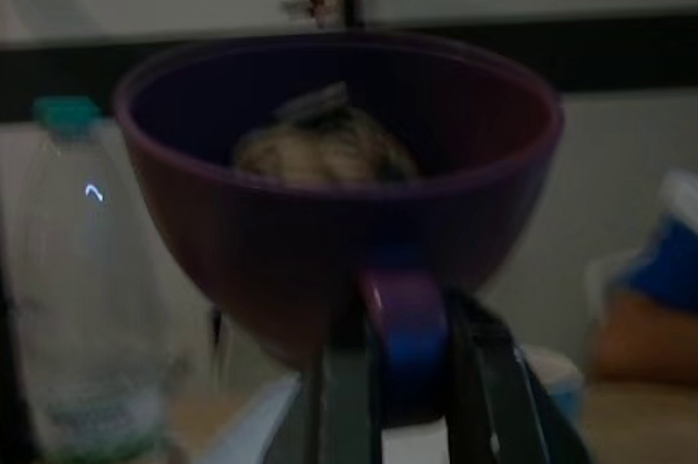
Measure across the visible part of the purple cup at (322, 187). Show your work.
Real size ≈ 8.6 cm
Endpoints: (158, 228), (561, 128)
Size in pixels = √((561 − 158)² + (228 − 128)²) = 415 px
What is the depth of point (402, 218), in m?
0.11
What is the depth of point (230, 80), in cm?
18.7
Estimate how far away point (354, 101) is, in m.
0.20
